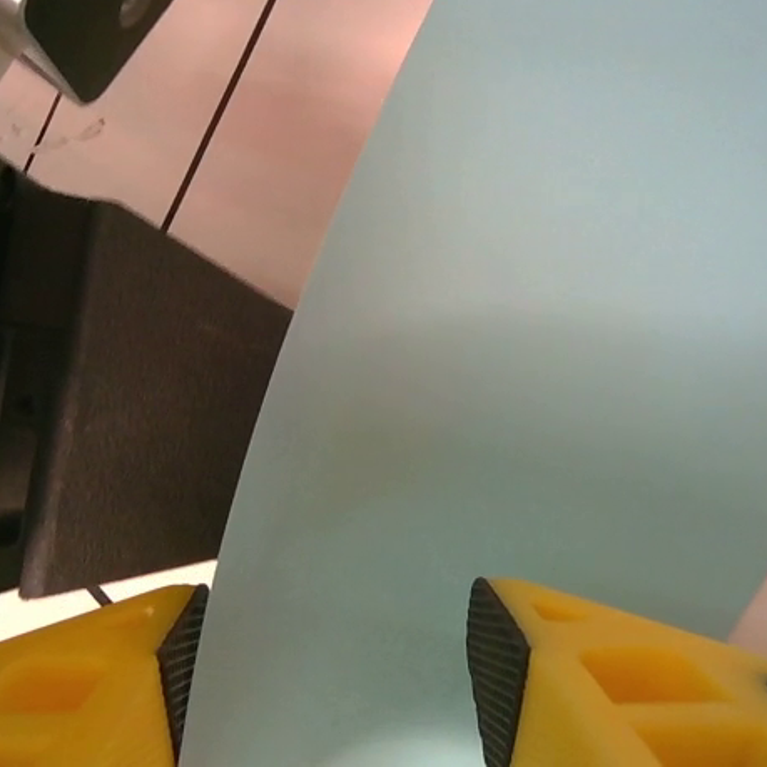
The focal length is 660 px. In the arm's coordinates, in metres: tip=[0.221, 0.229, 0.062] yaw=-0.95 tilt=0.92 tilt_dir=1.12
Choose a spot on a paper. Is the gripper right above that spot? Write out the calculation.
Paper: at (570, 365)
Going straight down, the gripper lands at: (458, 605)
Offset right in the image ≈ 0.025 m
Offset up in the image ≈ 0.046 m
Image right, in the arm's axes = (cos(yaw), sin(yaw)) = (cos(-0.95), sin(-0.95)) = (0.582, -0.813)
Image up, in the arm's axes = (-sin(yaw), cos(yaw)) = (0.813, 0.582)
Move = offset right × image right + offset up × image up = 0.025 × (0.582, -0.813) + 0.046 × (0.813, 0.582) = (0.052, 0.006) m
Goal = tip + move = (0.221, 0.229) + (0.052, 0.006) = (0.273, 0.235) m
Distance to move = √(0.052² + 0.006²) = 0.052 m
Lined up (within 0.02 m)? 0.052 ≥ 0.02, so no
